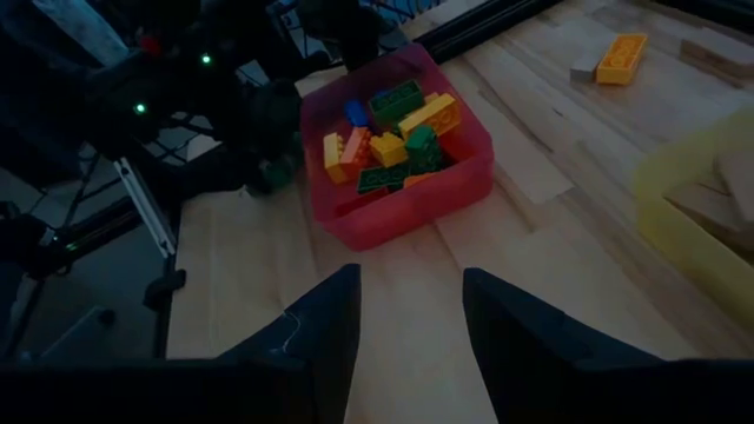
Up or down in image to aim the gripper at the green brick at (398, 101): up
the yellow tray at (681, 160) L/R of the fingertips: right
fingertip distance (the wooden block at (734, 160)) (millimetres): 319
